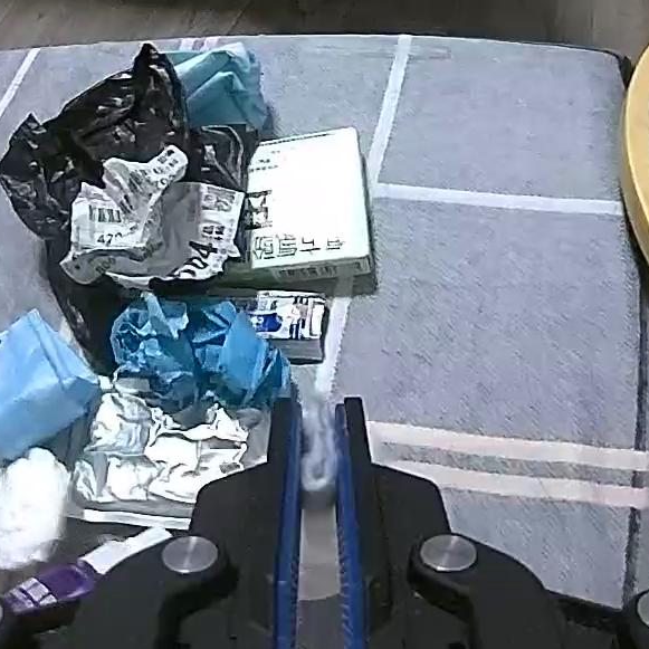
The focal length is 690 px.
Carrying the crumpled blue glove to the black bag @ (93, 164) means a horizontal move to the left in the frame.
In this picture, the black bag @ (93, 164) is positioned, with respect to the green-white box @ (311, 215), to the left.
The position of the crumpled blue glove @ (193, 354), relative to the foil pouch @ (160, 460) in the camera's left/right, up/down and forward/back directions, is 1.6cm to the right, 4.6cm up and 0.0cm back.
